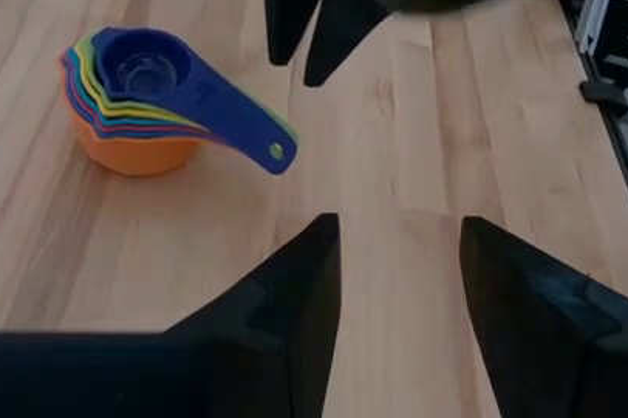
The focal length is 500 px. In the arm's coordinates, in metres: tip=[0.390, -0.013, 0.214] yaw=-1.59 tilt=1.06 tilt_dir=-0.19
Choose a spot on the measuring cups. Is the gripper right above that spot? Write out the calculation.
Measuring cups: at (138, 106)
Where the gripper would land: below the picture
Gap right in the picture: about -0.103 m
Gap up in the picture: about 0.146 m
Picture right, in the arm's axes = (cos(yaw), sin(yaw)) = (cos(-1.59), sin(-1.59)) = (-0.019, -1.000)
Picture up, in the arm's axes = (-sin(yaw), cos(yaw)) = (1.000, -0.019)
Move = gap right * picture right + gap up * picture up = -0.103 * (-0.019, -1.000) + 0.146 * (1.000, -0.019) = (0.148, 0.100) m
New position = tip + move = (0.390, -0.013) + (0.148, 0.100) = (0.538, 0.087) m
Distance to move = sqrt(0.148^2 + 0.100^2) = 0.179 m
Lined up (within 0.02 m)? 0.179 >= 0.02, so no
